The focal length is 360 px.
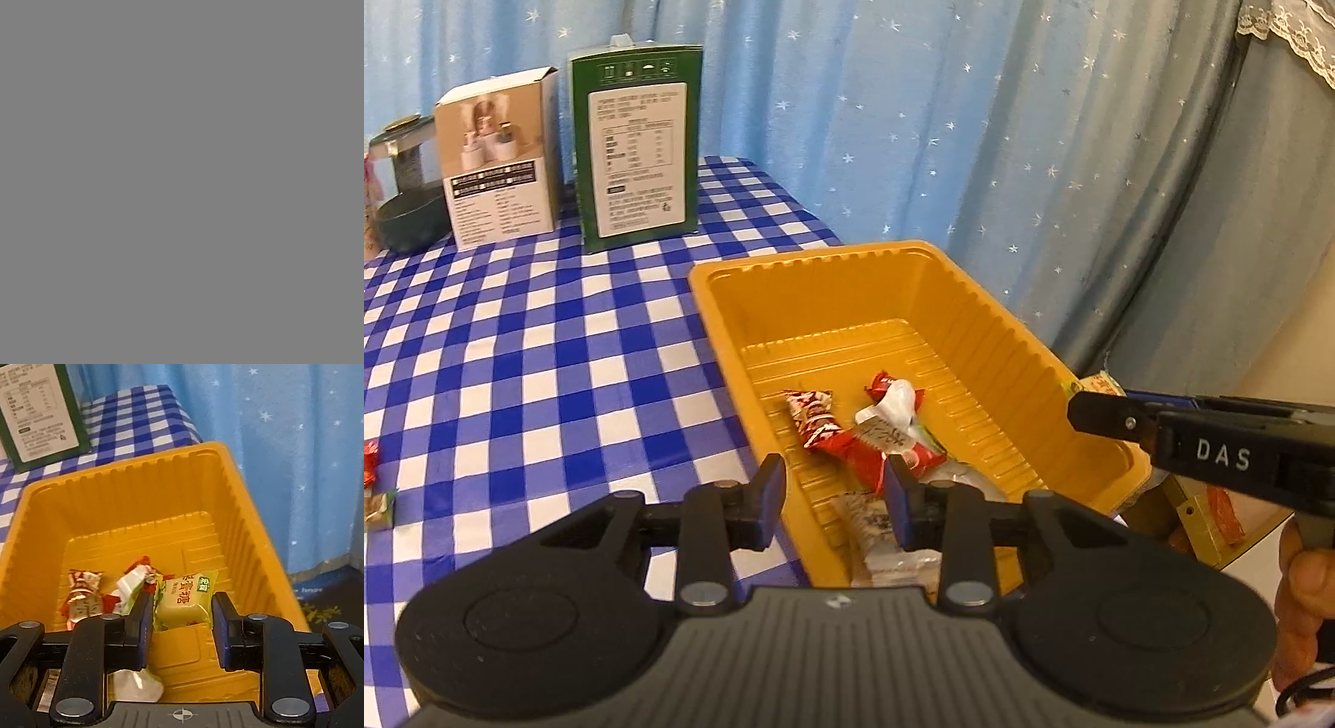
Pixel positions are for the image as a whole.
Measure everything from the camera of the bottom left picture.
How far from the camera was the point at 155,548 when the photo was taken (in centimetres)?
35.6

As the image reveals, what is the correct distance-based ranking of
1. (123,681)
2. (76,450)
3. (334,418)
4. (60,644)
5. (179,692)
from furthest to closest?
1. (334,418)
2. (76,450)
3. (179,692)
4. (123,681)
5. (60,644)

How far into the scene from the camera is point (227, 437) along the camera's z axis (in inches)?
32.87

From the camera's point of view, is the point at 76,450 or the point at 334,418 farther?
the point at 334,418

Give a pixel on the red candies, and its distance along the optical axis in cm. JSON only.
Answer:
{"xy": [83, 595], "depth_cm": 27.9}

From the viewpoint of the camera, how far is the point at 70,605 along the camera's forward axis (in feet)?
0.882

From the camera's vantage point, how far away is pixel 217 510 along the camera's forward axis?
352 millimetres

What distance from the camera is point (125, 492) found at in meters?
0.368

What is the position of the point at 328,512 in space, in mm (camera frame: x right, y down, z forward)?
(414, -90, 994)

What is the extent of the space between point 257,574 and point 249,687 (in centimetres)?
7.9

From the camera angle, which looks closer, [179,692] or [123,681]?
[123,681]

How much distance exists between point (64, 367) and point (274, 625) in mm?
466

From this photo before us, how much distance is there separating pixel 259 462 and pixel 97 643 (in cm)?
85.7

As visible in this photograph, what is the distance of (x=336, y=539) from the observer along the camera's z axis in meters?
1.075

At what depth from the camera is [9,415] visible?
0.461 m

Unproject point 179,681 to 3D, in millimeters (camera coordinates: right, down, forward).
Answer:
(-2, 96, 252)

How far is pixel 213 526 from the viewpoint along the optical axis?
1.198 ft

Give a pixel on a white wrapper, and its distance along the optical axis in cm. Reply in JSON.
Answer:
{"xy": [137, 685], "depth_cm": 22.0}

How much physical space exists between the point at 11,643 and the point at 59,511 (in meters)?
0.305
